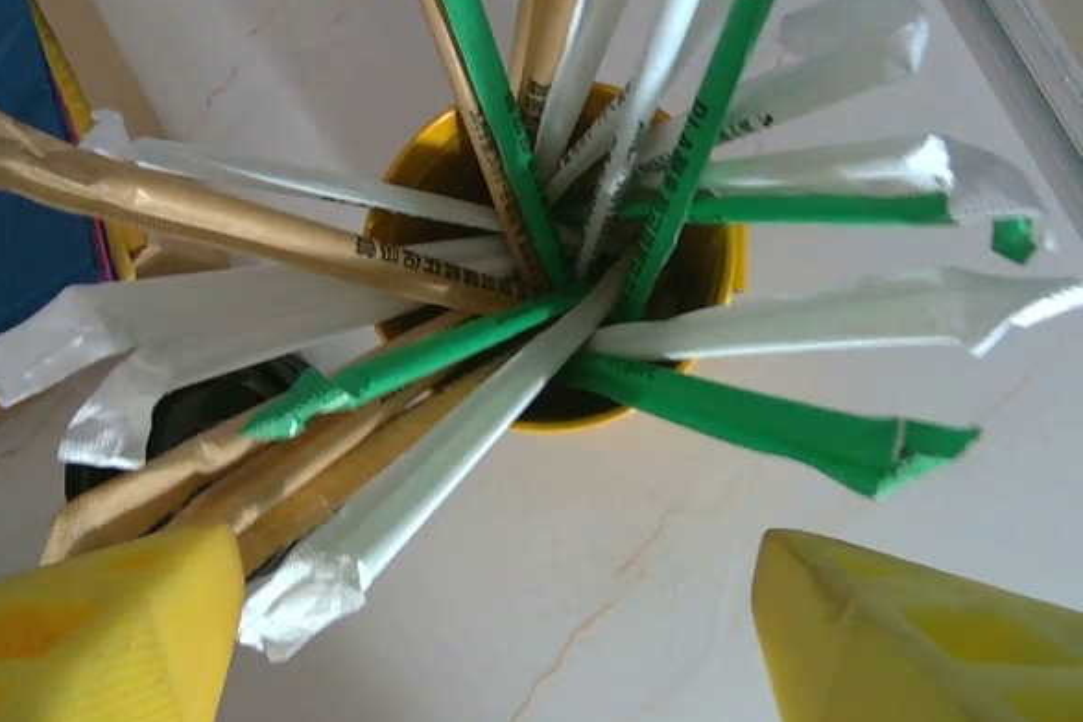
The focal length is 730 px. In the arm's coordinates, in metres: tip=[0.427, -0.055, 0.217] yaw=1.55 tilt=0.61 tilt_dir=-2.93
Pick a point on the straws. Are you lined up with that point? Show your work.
Straws: at (510, 266)
Spot straight below the gripper: (575, 448)
Error right in the image ≈ -0.014 m
Error up in the image ≈ 0.060 m
Image right, in the arm's axes = (cos(yaw), sin(yaw)) = (cos(1.55), sin(1.55)) = (0.021, 1.000)
Image up, in the arm's axes = (-sin(yaw), cos(yaw)) = (-1.000, 0.021)
Move = error right × image right + error up × image up = -0.014 × (0.021, 1.000) + 0.060 × (-1.000, 0.021) = (-0.060, -0.013) m
Goal = tip + move = (0.427, -0.055) + (-0.060, -0.013) = (0.367, -0.068) m
Distance to move = √((-0.060)² + (-0.013)²) = 0.061 m
Lined up (within 0.02 m)? 0.061 ≥ 0.02, so no
